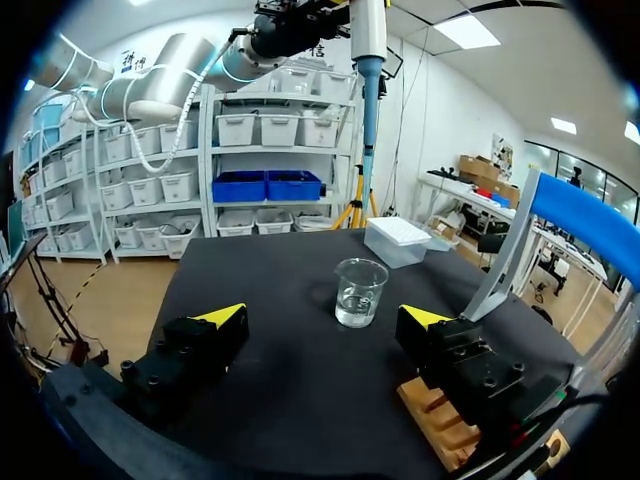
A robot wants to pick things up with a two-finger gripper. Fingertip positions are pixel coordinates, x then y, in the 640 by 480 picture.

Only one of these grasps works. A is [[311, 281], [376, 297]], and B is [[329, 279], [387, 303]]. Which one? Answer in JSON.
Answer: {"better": "B", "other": "finger_hits_object"}

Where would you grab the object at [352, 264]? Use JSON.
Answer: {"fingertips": [[326, 281], [390, 295]]}

